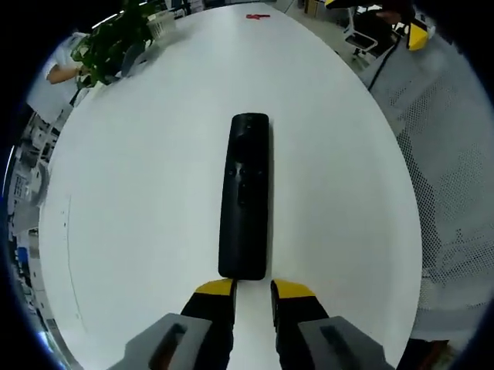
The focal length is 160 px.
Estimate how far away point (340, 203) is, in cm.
13.4
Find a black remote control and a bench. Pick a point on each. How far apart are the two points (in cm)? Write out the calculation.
Black remote control: at (245, 196), depth ≈ 12.5 cm
Bench: at (139, 193), depth ≈ 14.8 cm
Gap across the image ≈ 12.3 cm
Depth gap = 14.8 - 12.5 = 2.3 cm
Straight-line distance = √(gap across the image² + depth gap²) = √(12.3² + 2.3²) = 12.5 cm
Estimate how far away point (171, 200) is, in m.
0.14
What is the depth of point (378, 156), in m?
0.14
